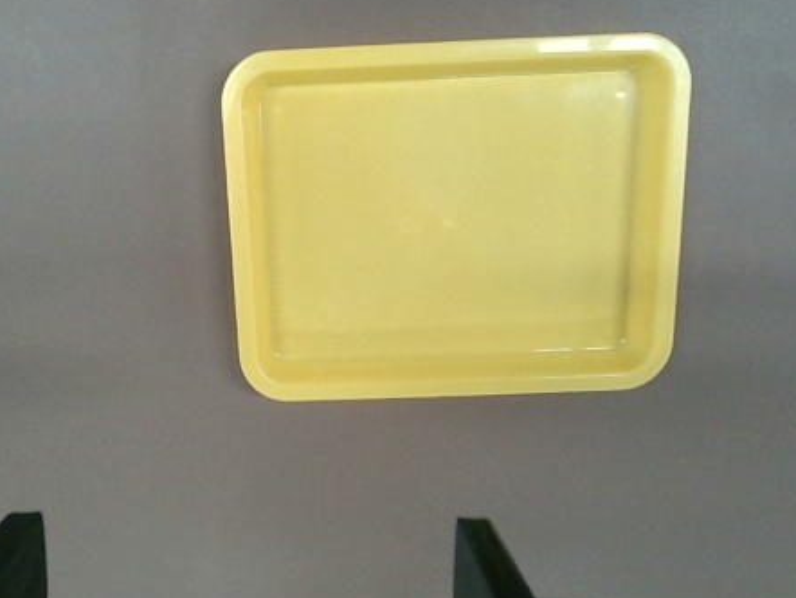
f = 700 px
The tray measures 33 cm across.
